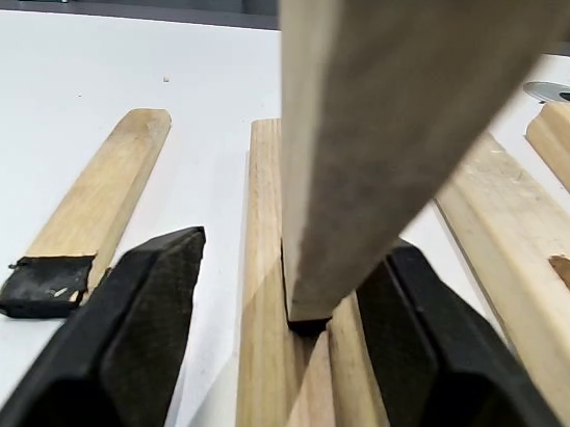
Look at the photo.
What is the distance between the camera and the spot at pixel <265, 211>?
1: 4.5 cm
2: 7.4 cm
3: 12.2 cm
3
Which is the far one, the short crossbar located at <403, 100> or the spot at pixel <275, 233>?
1: the spot at pixel <275, 233>
2: the short crossbar located at <403, 100>
1
What's the distance to the leg located at <267, 380> from the camera position?
1: 7.8 cm
2: 13.6 cm
3: 4.5 cm
4: 2.5 cm
1
Compared with the spot at pixel <215, 210>, is the spot at pixel <540, 134> farther from the camera?
1: Yes
2: No
1
is the spot at pixel <3, 370> behind the spot at pixel <396, 268> depth-wise
1: Yes
2: No
1
Please tell me the depth of the spot at pixel <546, 345> as seen from the camera.
1: 8.5 cm
2: 35.0 cm
3: 13.7 cm
4: 21.9 cm
1
